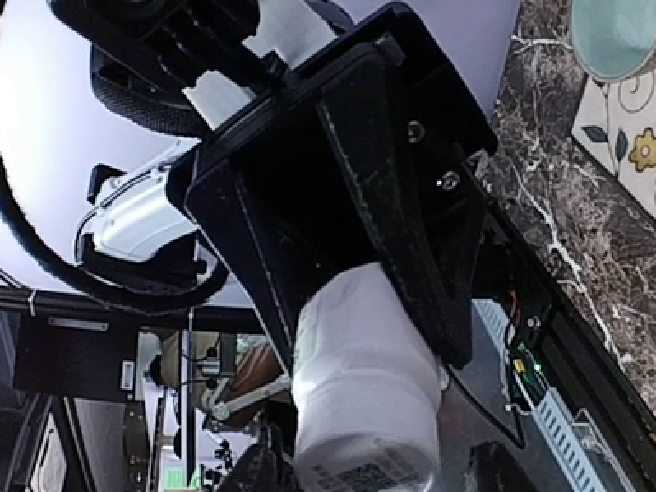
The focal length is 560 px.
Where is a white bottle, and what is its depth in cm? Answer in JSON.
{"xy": [364, 362], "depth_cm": 9.8}
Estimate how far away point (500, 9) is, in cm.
69.3
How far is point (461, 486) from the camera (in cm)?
66.2
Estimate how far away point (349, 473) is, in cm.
8.7
